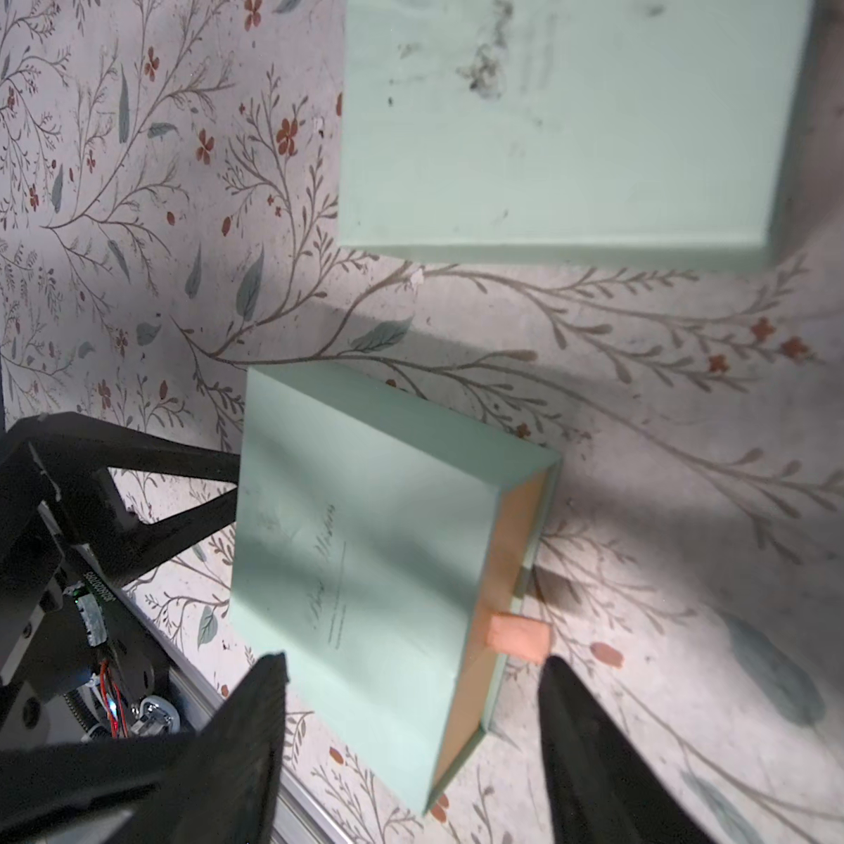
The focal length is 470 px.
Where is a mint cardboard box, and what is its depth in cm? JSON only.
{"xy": [555, 130], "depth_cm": 8.5}
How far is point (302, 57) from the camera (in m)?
0.17
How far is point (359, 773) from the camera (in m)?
0.20
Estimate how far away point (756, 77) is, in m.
0.07
